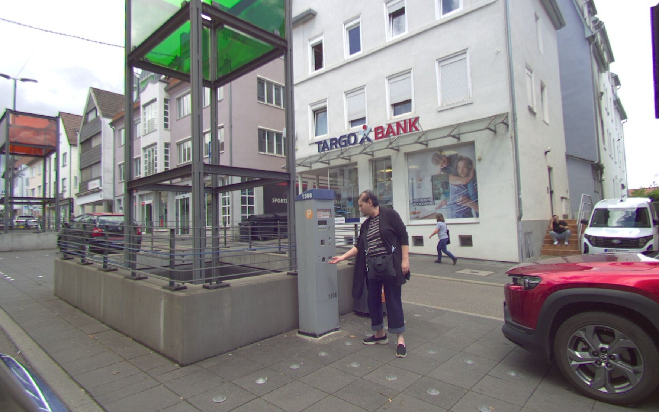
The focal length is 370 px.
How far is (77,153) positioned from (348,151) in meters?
40.0

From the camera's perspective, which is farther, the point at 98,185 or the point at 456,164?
the point at 98,185

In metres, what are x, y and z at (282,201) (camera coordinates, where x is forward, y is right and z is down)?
(23.03, -2.90, -0.26)

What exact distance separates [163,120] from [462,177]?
68.7ft

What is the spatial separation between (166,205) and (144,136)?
5.21 metres

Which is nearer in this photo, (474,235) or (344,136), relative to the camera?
(474,235)

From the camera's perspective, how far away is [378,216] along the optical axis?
4017 millimetres

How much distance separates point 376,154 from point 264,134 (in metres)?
12.5

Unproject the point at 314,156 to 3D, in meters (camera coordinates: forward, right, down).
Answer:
(16.19, -0.65, -2.10)

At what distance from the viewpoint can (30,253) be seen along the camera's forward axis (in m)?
13.2

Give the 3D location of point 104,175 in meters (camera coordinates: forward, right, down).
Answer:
(34.19, -20.76, -2.75)

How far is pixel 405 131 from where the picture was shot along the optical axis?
40.9 feet

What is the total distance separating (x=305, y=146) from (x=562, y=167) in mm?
11564

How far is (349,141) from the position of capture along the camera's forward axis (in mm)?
14140

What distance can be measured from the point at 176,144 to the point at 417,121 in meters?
18.1

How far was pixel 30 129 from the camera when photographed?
17563 millimetres

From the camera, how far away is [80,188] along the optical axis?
3862 centimetres

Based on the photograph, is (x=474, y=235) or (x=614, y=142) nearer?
(x=474, y=235)

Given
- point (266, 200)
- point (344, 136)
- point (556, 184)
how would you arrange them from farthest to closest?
point (266, 200) → point (556, 184) → point (344, 136)

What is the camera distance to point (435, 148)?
12669mm

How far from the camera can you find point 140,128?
2896cm

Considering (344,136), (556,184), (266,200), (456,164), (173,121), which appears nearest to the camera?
(456,164)

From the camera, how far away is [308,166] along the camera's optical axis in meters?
16.4
